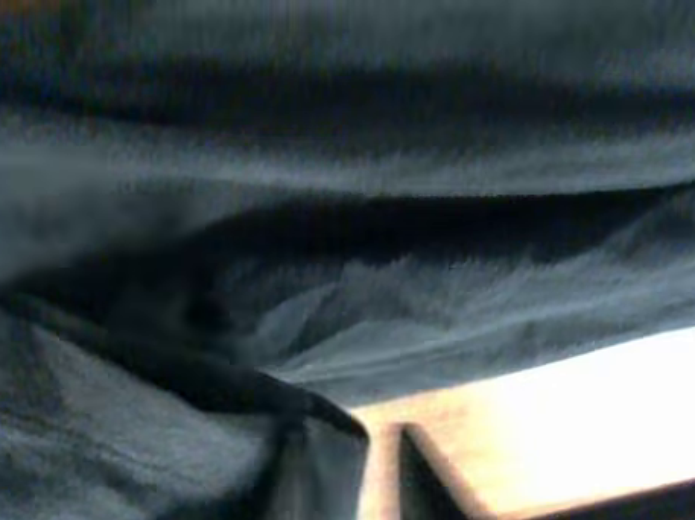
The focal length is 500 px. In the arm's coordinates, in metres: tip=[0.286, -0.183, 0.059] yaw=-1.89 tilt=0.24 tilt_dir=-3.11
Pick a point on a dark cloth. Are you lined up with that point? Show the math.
Dark cloth: at (241, 212)
Where the gripper would land: (335, 290)
Offset right in the image ≈ -0.023 m
Offset up in the image ≈ 0.020 m
Image right, in the arm's axes = (cos(yaw), sin(yaw)) = (cos(-1.89), sin(-1.89)) = (-0.314, -0.949)
Image up, in the arm's axes = (-sin(yaw), cos(yaw)) = (0.949, -0.314)
Move = offset right * image right + offset up * image up = -0.023 * (-0.314, -0.949) + 0.020 * (0.949, -0.314) = (0.026, 0.016) m
Target = tip + move = (0.286, -0.183) + (0.026, 0.016) = (0.312, -0.167) m
Length of the move = sqrt(0.026^2 + 0.016^2) = 0.031 m
Lined up (within 0.02 m)? 0.031 >= 0.02, so no
